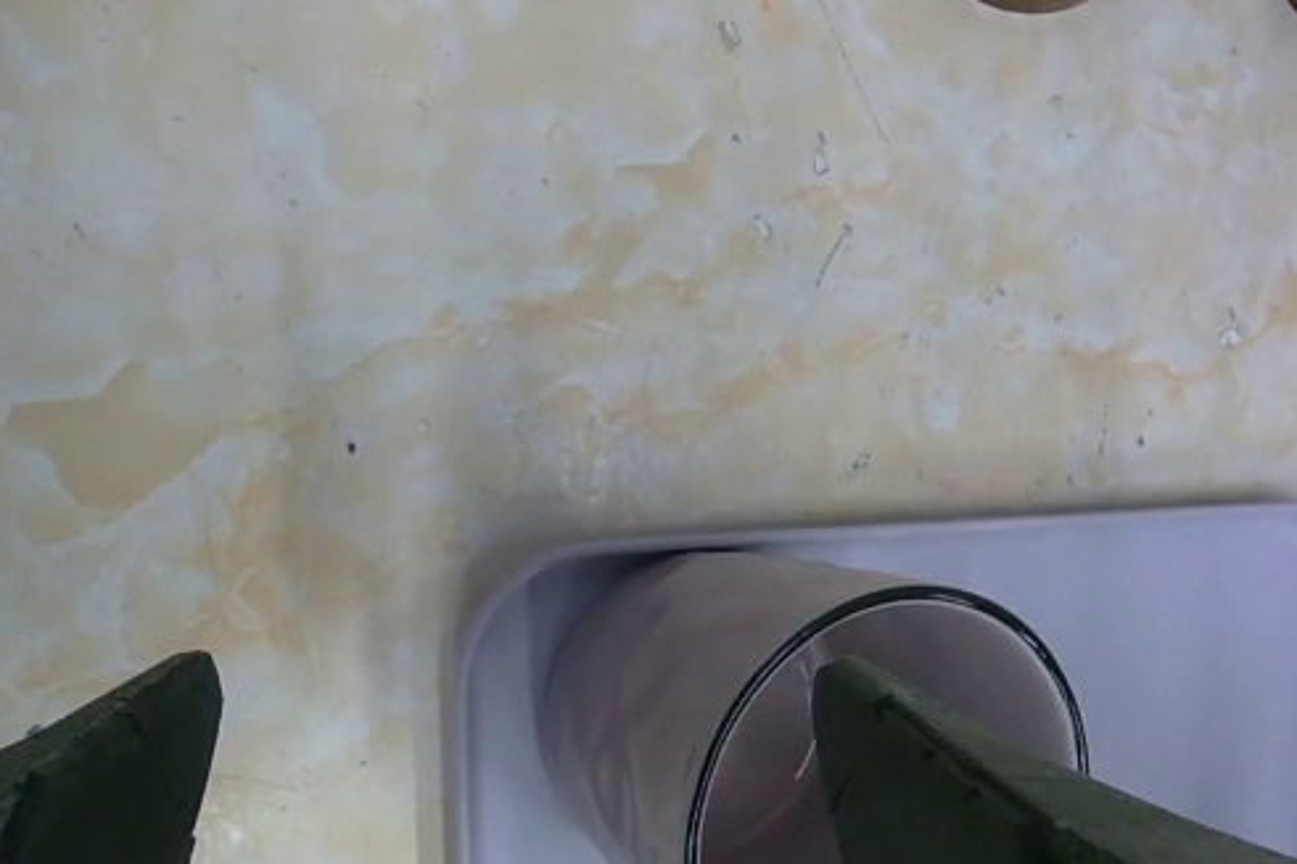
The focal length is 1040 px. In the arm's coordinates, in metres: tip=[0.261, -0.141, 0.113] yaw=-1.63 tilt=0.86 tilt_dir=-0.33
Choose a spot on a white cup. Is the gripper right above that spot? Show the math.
White cup: pixel (682, 688)
Spot straight below the gripper: (397, 609)
Gap right in the picture ≈ 0.042 m
Gap up in the picture ≈ -0.009 m
Picture right, in the arm's axes = (cos(yaw), sin(yaw)) = (cos(-1.63), sin(-1.63)) = (-0.059, -0.998)
Picture up, in the arm's axes = (-sin(yaw), cos(yaw)) = (0.998, -0.059)
Move = gap right * picture right + gap up * picture up = 0.042 * (-0.059, -0.998) + (-0.009) * (0.998, -0.059) = (-0.011, -0.041) m
Goal = tip + move = (0.261, -0.141) + (-0.011, -0.041) = (0.250, -0.182) m
Length of the move = sqrt((-0.011)^2 + (-0.041)^2) = 0.042 m
Lined up (within 0.02 m)? 0.042 >= 0.02, so no
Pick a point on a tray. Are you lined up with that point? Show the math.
Tray: pixel (1192, 627)
Spot straight below the gripper: (397, 609)
Gap right in the picture ≈ 0.252 m
Gap up in the picture ≈ -0.016 m
Picture right, in the arm's axes = (cos(yaw), sin(yaw)) = (cos(-1.63), sin(-1.63)) = (-0.059, -0.998)
Picture up, in the arm's axes = (-sin(yaw), cos(yaw)) = (0.998, -0.059)
Move = gap right * picture right + gap up * picture up = 0.252 * (-0.059, -0.998) + (-0.016) * (0.998, -0.059) = (-0.031, -0.251) m
Goal = tip + move = (0.261, -0.141) + (-0.031, -0.251) = (0.230, -0.392) m
Length of the move = sqrt((-0.031)^2 + (-0.251)^2) = 0.253 m
Lined up (within 0.02 m)? 0.253 >= 0.02, so no
